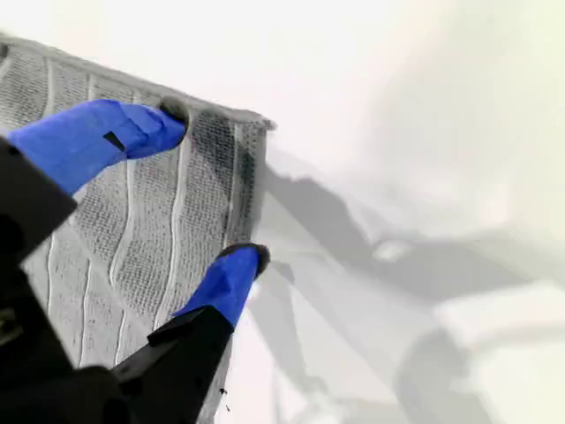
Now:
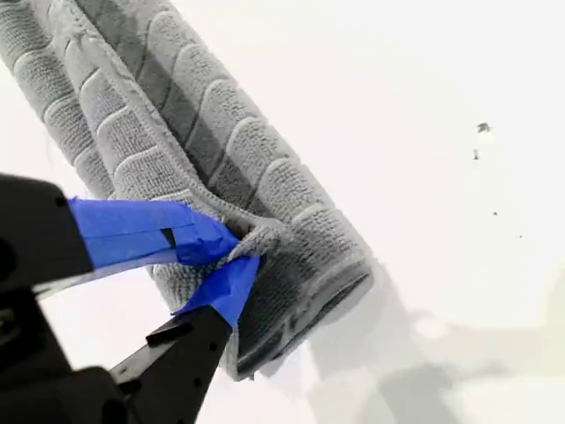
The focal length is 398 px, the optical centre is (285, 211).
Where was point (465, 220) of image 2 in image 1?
out of view
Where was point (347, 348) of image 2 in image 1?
out of view
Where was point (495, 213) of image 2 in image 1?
out of view
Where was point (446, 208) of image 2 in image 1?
out of view
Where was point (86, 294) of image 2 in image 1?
out of view
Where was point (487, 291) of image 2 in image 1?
out of view
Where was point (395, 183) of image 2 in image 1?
out of view
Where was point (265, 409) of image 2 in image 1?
out of view
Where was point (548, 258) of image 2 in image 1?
out of view
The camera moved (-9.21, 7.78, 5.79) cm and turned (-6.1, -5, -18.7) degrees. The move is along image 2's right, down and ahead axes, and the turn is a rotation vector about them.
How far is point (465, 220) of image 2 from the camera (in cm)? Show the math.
Match in image 1: out of view, so can't triangulate
Estimated depth ≈ 12.4 cm
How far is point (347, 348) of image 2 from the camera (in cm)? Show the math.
Match in image 1: out of view, so can't triangulate
Estimated depth ≈ 15.1 cm
